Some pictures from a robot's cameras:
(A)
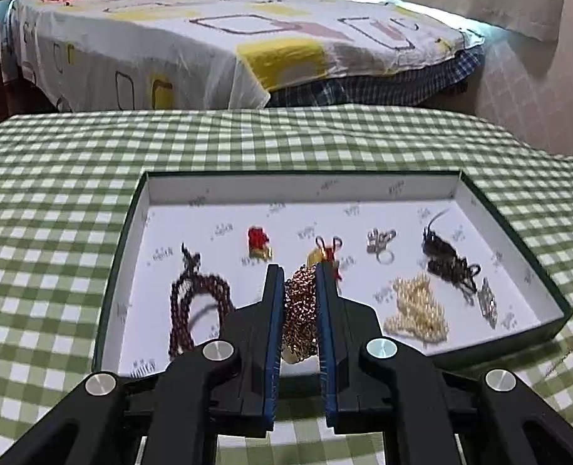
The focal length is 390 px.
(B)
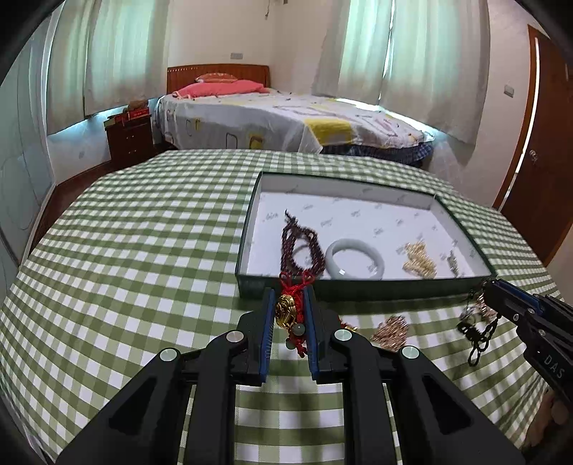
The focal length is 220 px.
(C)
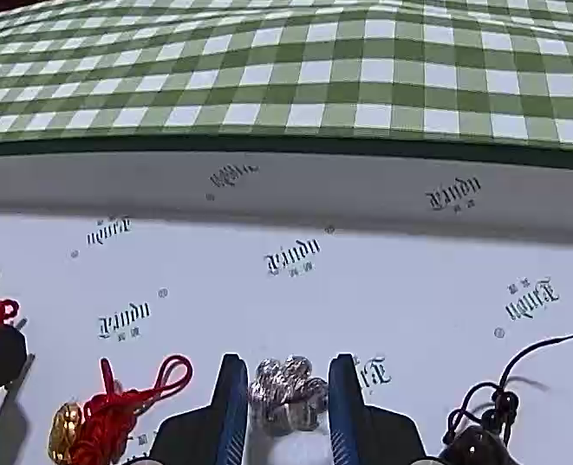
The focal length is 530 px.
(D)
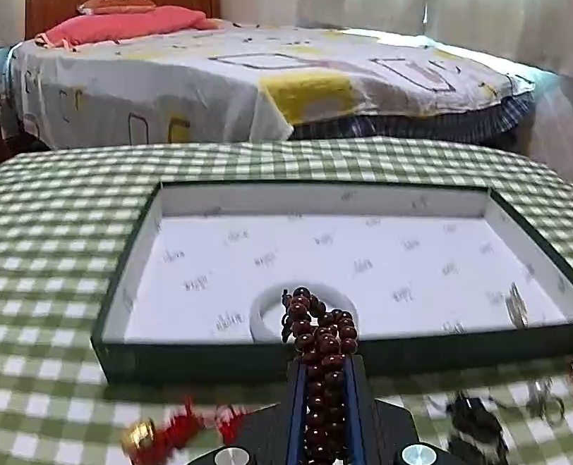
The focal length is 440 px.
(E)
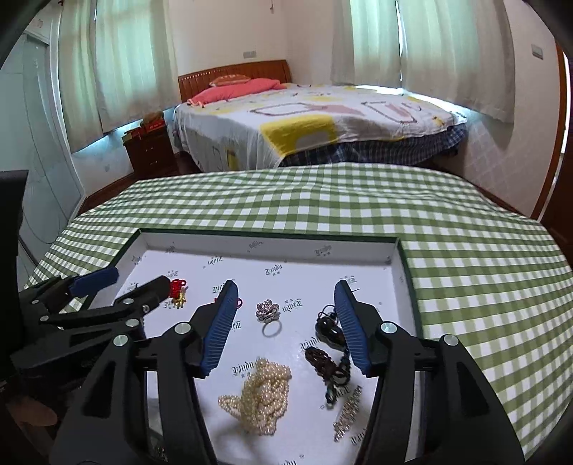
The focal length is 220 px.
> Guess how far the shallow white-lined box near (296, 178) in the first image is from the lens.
359 mm.
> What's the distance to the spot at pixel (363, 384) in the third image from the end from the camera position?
141 mm.
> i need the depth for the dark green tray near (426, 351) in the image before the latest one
223 mm.
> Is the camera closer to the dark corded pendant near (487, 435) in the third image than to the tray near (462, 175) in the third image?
Yes.
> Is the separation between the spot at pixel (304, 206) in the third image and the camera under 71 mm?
No.
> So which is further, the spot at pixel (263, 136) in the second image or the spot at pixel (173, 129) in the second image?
The spot at pixel (173, 129) in the second image.
